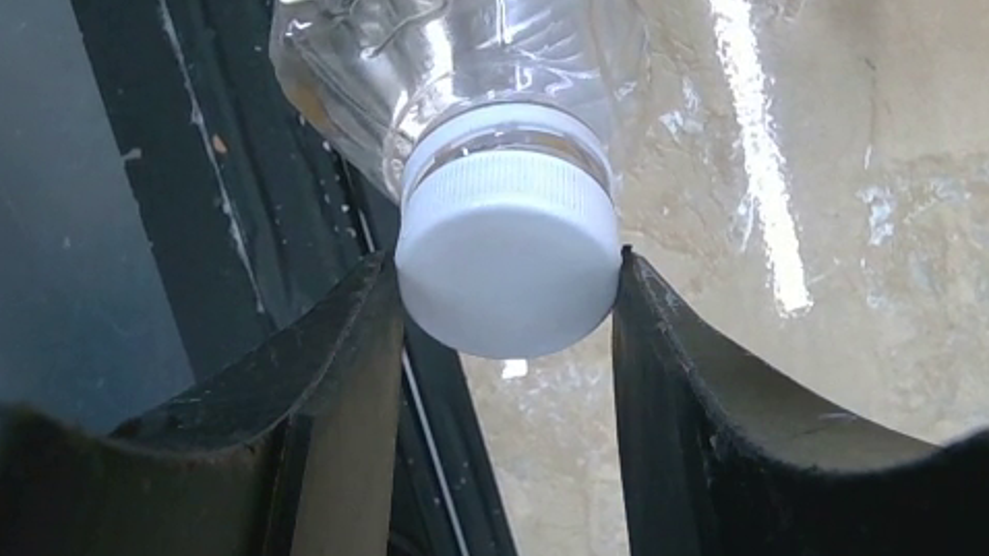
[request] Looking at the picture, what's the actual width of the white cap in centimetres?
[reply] 3.7 cm.
